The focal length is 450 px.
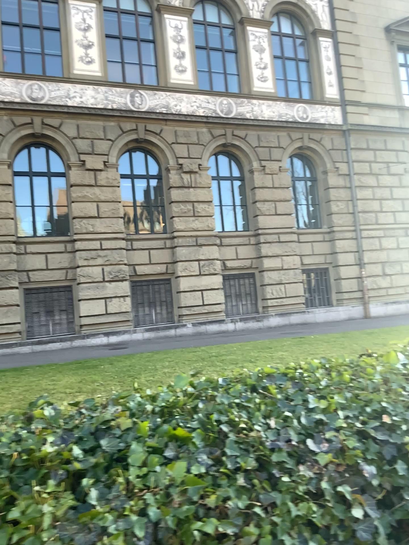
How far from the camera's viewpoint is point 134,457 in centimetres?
128

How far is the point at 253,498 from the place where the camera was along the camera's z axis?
119cm

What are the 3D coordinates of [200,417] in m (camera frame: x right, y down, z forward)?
(-0.01, 0.49, 1.47)

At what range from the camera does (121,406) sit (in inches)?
64.8

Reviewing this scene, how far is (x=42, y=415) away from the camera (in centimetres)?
151

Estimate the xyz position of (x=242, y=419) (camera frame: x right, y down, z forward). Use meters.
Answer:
(0.13, 0.49, 1.46)

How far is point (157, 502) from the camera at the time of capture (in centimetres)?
114

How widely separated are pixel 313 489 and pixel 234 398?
42 centimetres

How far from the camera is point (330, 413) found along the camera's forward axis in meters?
1.52

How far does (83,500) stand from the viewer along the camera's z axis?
1153 mm

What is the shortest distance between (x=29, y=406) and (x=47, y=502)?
0.56m

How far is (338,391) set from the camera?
167 cm

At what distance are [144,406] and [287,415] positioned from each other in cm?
50

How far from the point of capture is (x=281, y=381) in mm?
1765

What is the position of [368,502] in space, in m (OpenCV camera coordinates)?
(0.46, 0.66, 1.26)
